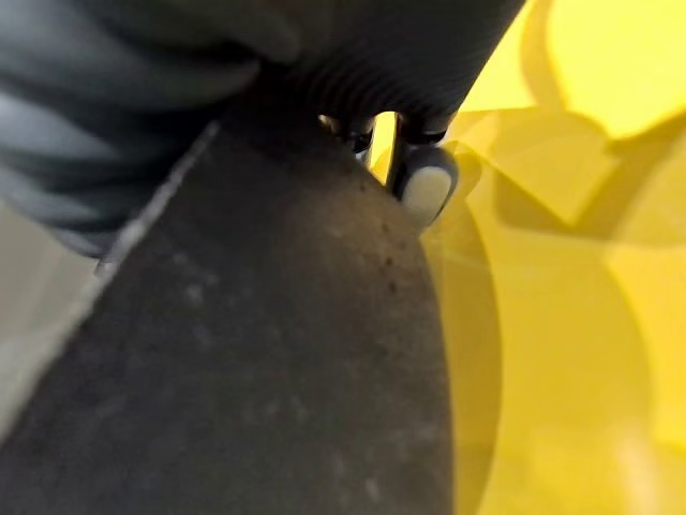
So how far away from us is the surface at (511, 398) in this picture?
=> 13.5 cm
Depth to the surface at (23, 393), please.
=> 2.9 cm
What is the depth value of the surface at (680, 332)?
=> 10.5 cm
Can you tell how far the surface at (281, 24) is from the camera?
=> 4.9 cm
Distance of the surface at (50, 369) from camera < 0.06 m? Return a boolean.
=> True
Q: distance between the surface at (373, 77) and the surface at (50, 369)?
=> 7.0 cm
